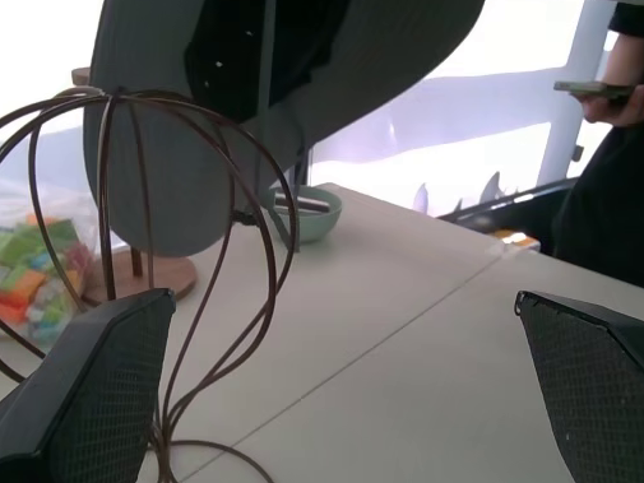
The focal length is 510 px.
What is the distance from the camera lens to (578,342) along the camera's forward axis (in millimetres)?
82

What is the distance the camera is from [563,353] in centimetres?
8.6

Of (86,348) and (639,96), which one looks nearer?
(86,348)

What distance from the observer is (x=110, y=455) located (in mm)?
68

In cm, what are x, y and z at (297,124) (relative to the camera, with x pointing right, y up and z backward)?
(-1.2, 5.9, -25.5)

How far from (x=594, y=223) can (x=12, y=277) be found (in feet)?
2.644

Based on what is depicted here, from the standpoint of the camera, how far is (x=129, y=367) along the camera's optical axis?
75 millimetres

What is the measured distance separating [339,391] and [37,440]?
1.308 feet

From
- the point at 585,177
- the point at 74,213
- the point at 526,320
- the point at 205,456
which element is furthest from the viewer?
the point at 585,177

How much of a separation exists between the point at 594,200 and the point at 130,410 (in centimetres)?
87.9

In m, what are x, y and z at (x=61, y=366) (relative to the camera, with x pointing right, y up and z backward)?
(-0.035, -0.017, -0.064)

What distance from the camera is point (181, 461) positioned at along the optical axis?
0.354m

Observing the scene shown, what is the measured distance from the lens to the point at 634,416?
0.068 meters

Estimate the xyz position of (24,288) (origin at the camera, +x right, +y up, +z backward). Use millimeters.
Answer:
(-274, -43, -448)

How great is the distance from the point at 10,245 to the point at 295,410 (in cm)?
31.6

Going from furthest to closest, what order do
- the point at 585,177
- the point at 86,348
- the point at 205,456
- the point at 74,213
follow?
the point at 585,177
the point at 74,213
the point at 205,456
the point at 86,348

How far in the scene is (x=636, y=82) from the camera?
815 millimetres

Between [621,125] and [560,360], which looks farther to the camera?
[621,125]

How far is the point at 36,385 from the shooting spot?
0.202ft

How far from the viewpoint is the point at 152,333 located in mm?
86

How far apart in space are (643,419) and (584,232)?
845 millimetres

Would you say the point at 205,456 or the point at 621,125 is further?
the point at 621,125

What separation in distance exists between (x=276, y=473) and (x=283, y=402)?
7.3 cm
